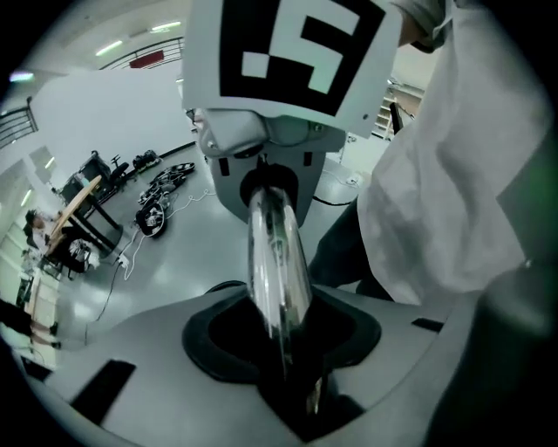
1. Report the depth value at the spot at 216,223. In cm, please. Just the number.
122.3
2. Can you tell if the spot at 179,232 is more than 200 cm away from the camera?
no
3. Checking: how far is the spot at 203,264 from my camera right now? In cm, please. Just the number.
95.1
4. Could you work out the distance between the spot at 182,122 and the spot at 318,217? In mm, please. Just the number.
4100
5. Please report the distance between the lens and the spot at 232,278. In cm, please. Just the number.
89.3
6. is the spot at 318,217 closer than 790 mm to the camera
no
